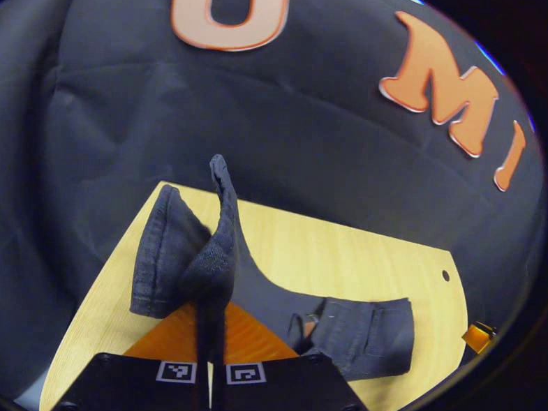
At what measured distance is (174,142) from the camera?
1.478 ft

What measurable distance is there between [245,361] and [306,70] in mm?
466

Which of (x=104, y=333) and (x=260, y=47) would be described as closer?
(x=104, y=333)

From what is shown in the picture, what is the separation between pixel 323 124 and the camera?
0.44m

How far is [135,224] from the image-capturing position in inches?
15.12

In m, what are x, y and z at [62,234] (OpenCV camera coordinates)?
(-0.655, 0.109, 0.464)

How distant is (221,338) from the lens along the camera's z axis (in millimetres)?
90

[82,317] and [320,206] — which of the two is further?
[320,206]

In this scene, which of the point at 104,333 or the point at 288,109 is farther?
the point at 288,109

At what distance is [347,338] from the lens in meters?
0.31

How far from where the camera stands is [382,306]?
0.39 meters

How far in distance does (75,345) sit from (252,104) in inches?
22.54

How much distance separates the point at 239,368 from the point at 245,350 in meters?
0.02

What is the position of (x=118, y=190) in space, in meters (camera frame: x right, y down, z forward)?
(-0.437, -0.053, 0.521)

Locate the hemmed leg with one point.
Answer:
(163, 260)

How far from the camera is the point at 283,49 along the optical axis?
12.66 inches

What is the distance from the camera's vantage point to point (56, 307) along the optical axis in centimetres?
40.4

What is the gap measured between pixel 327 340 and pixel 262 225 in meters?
0.30
